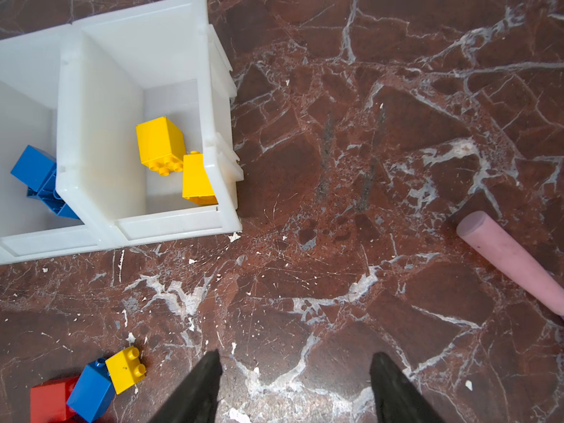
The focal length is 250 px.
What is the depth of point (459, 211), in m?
0.231
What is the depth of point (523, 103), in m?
0.237
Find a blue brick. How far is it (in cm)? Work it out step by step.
Location: (92, 396)
Opposite edges: (78, 380), (112, 399)
Apparent size = sqrt((112 - 78)^2 + (399 - 380)^2) = 39 px
True size: about 3.7 cm
Depth = focal length * true size / apparent size = 250 * 3.7 / 39 = 23.7 cm
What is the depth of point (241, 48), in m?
0.283
